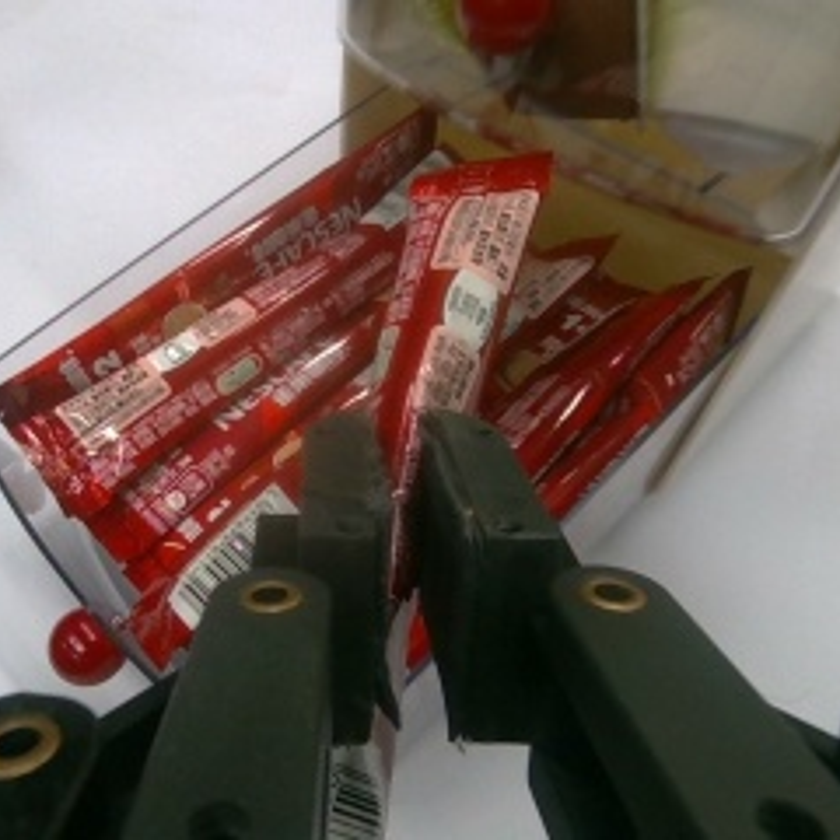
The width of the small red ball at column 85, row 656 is 1.6 cm.
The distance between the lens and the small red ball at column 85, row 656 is 16.4 cm.
